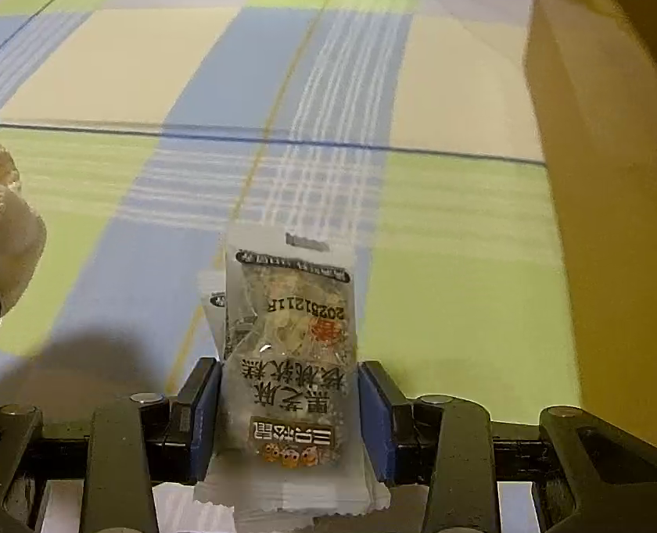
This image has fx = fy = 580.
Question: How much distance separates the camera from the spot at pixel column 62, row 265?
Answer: 28.8 cm

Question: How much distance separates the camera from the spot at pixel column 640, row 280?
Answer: 17.5 cm

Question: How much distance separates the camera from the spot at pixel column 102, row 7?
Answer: 47.9 cm

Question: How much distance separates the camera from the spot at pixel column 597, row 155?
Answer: 22.5 cm

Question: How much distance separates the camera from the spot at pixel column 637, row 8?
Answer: 32.7 cm

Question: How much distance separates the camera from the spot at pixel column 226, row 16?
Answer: 45.2 cm

